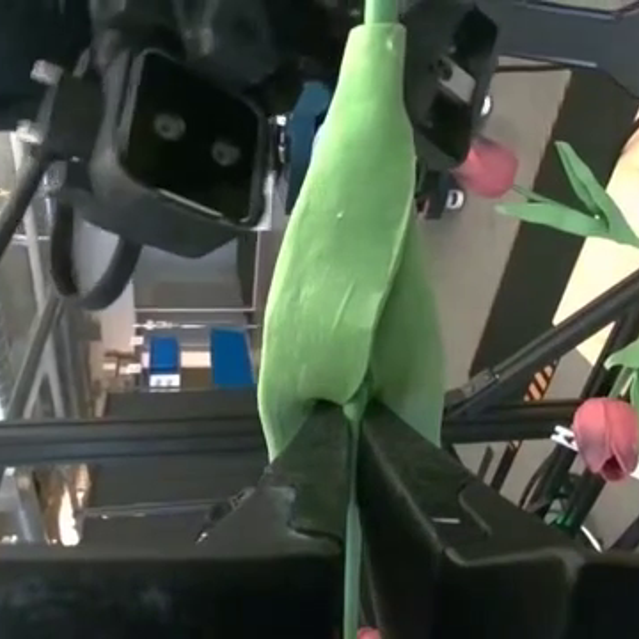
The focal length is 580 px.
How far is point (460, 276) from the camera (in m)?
2.751
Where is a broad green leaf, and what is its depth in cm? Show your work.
Pixel: (551, 213)
Opposite edges: (507, 203), (605, 229)
Span in pixels = √((605 - 507)² + (229 - 203)²) = 101 px
Real span ≈ 7.1 cm
Distance = focal length · real span / span in pixels = 580 · 7.1 / 101 = 40.8 cm
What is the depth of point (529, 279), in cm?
217.2
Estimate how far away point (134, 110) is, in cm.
15.2
